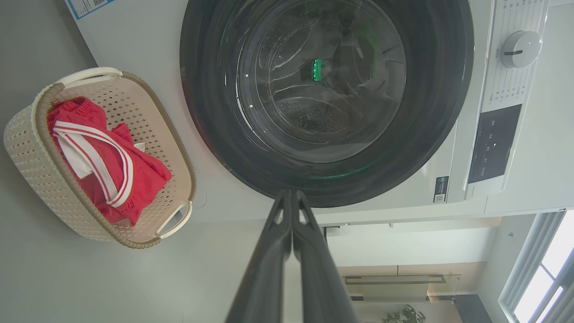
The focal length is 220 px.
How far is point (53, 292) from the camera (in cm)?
34.6
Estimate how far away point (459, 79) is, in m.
0.326
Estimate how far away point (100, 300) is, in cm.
42.9
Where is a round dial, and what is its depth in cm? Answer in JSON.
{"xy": [520, 42], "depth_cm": 33.4}
